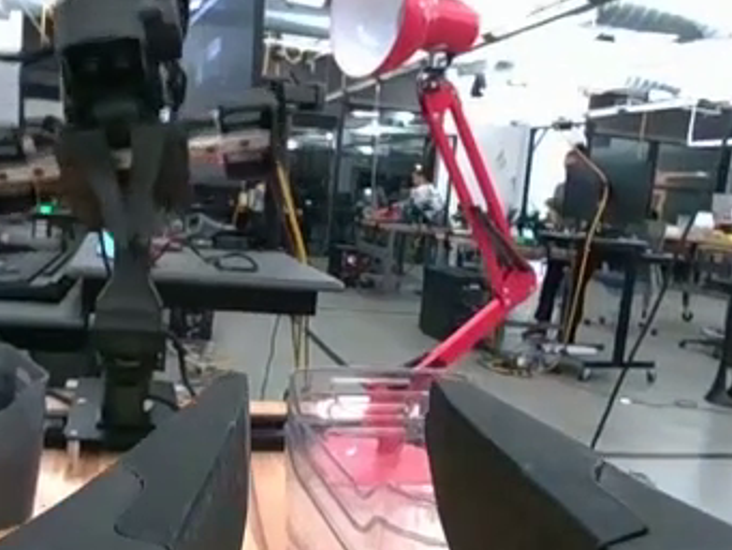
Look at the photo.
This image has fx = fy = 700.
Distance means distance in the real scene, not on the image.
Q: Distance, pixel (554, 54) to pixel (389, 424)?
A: 5.32 m
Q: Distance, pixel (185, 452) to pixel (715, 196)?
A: 6.11 m
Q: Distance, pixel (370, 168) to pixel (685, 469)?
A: 3.39 m
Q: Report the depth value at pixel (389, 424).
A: 0.75 m
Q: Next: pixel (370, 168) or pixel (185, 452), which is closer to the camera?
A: pixel (185, 452)
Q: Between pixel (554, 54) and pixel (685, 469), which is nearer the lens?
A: pixel (685, 469)
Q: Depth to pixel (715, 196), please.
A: 5.56 m
